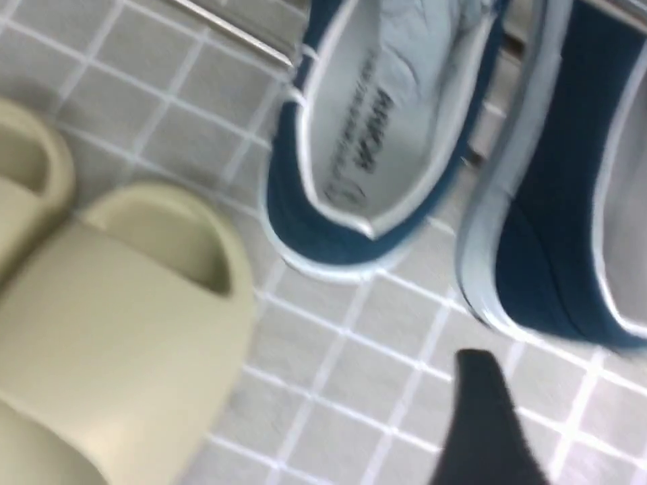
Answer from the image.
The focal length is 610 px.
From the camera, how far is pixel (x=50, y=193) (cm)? About 30.8 centimeters
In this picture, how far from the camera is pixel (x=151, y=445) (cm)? About 26.9 centimeters
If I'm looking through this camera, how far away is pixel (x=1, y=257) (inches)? About 11.0 inches
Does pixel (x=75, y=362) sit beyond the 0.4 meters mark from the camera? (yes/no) No
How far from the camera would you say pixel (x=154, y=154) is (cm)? About 34.4 centimeters
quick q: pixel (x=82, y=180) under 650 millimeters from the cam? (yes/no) Yes
